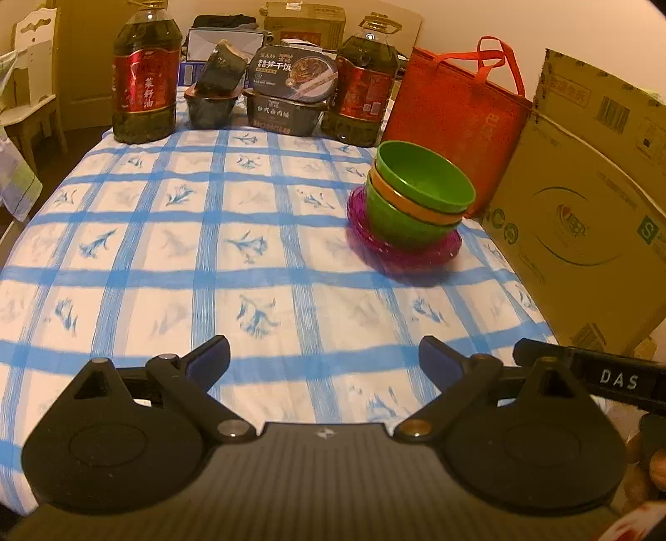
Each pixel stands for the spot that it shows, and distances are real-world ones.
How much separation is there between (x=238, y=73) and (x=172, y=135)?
20.2cm

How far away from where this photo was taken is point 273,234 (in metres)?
0.43

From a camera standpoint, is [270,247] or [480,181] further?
[480,181]

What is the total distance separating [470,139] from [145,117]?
674 millimetres

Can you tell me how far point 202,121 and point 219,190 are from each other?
0.921ft

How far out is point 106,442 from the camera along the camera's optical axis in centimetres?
4.5

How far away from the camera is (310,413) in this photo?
0.865ft

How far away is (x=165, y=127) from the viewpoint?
578 mm

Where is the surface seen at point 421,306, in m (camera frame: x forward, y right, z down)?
(0.389, 0.126, 0.055)

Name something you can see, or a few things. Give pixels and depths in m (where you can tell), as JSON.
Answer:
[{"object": "chair", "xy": [29, 83]}, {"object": "large cardboard box", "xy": [583, 199], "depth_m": 0.345}, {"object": "orange bag", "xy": [453, 121], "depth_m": 0.561}]

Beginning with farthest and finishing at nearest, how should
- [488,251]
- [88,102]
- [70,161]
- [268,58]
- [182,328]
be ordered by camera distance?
[88,102] → [70,161] → [268,58] → [488,251] → [182,328]

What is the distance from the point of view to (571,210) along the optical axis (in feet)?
1.21

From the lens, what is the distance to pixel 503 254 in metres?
0.54

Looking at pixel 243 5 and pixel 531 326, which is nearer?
pixel 531 326

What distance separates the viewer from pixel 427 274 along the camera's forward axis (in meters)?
0.44

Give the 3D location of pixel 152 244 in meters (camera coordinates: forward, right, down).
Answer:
(0.363, -0.226, -0.026)

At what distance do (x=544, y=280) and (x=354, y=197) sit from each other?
0.35 m

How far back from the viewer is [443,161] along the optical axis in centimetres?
43.9
